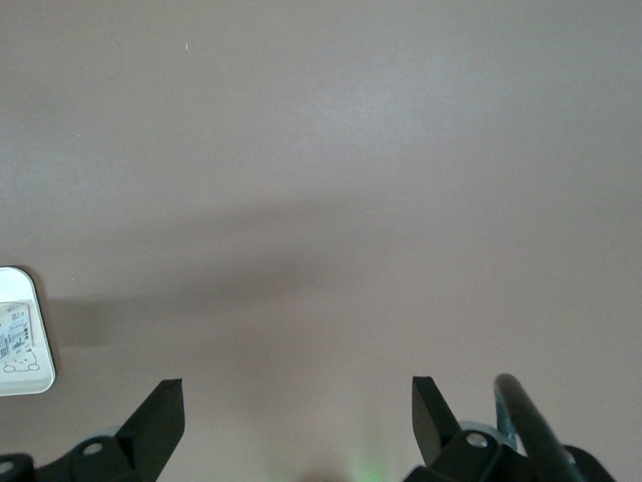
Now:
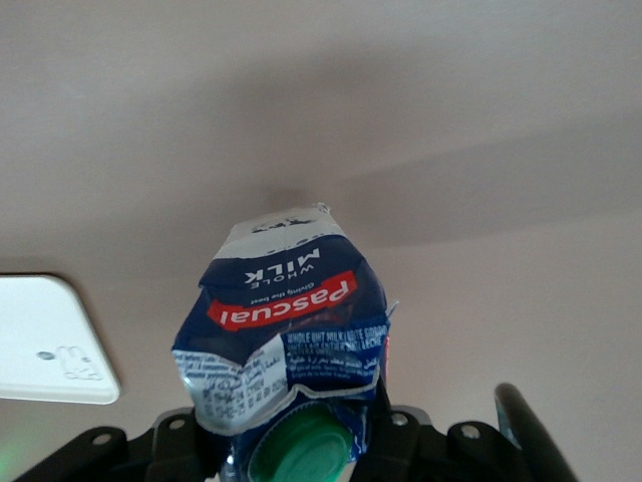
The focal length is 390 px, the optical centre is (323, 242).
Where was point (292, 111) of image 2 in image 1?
[217, 148]
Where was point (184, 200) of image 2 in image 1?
[140, 205]
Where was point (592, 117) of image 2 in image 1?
[382, 156]
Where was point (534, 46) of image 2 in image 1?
[347, 119]
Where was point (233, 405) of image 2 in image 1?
moved
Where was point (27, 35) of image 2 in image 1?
[51, 97]
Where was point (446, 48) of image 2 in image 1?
[303, 117]
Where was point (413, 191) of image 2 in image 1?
[291, 198]
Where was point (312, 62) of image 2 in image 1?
[230, 121]
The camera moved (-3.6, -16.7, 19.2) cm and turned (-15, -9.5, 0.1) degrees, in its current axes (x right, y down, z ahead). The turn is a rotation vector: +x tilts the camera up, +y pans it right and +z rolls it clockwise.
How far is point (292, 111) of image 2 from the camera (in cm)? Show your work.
In image 1: (217, 148)
Lens distortion: small
Without the rotation = (217, 148) rotated by (15, 9.5, -0.1) degrees = (277, 35)
Shift in y = 35 - 111 = -76 px
Pixels from centre = 35 - 242 = -207 px
Depth = (focal length · move down - pixels from centre · move ahead) / shift = (390 · (-16.7) - (-207) · 19.2) / (-76) = (-6513 - (-3974.4)) / (-76) = -2538.6 / (-76) = 33.4 cm
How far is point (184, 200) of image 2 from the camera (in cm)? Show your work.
In image 1: (140, 205)
Lens distortion: small
Without the rotation = (140, 205) rotated by (15, 9.5, -0.1) degrees = (206, 103)
Shift in y = 103 - 200 = -97 px
Pixels from centre = 103 - 242 = -139 px
Depth = (focal length · move down - pixels from centre · move ahead) / shift = (390 · (-16.7) - (-139) · 19.2) / (-97) = (-6513 - (-2668.8)) / (-97) = -3844.2 / (-97) = 39.6 cm
